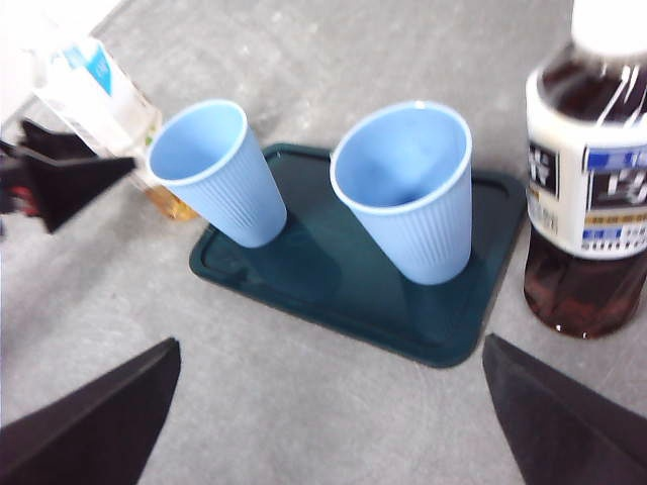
With a tolerance of 5 centimetres, is the gripper pointed at the dark bottle located at (586,192)?

no

With a tolerance of 4.2 centimetres, is the gripper pointed at the tray located at (303,273)?

no

Forward distance along the gripper's axis, fingertips to the dark bottle located at (586,192) (cm)?

The axial distance from the jaws to the dark bottle located at (586,192) is 6.3 centimetres.

The tray located at (303,273) — how far ahead of the fingertips along the approach axis (cm)?

Only counting the approach direction, the tray located at (303,273) is forward of the fingertip plane by 24.0 centimetres.

